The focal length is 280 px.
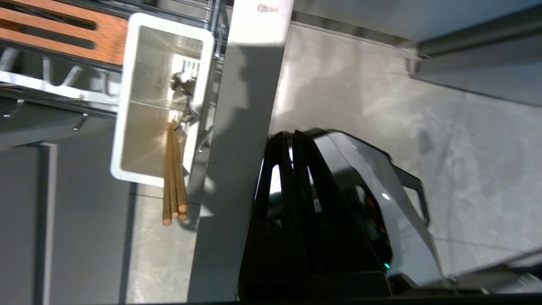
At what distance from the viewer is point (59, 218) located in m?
0.457

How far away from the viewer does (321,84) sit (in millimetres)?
860

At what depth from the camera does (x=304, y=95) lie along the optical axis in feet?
2.840

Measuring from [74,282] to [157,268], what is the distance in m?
0.390

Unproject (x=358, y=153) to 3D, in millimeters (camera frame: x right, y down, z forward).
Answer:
(210, -6, 647)

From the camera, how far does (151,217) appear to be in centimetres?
90.4

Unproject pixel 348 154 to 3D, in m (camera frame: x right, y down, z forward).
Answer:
(0.186, -0.003, 0.649)

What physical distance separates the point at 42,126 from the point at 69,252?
0.910 ft

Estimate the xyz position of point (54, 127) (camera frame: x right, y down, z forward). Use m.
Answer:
(-0.319, -0.043, 0.404)

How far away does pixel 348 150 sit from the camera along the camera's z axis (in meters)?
0.648

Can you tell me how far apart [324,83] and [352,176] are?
34.5 centimetres

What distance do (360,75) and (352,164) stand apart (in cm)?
35.8

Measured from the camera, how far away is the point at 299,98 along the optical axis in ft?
2.841

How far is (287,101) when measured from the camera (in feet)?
2.840

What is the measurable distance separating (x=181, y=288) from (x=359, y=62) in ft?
3.221

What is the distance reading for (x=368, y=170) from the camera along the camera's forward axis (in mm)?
651

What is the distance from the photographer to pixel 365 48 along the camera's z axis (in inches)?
33.18

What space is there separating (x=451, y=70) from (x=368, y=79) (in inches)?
9.01
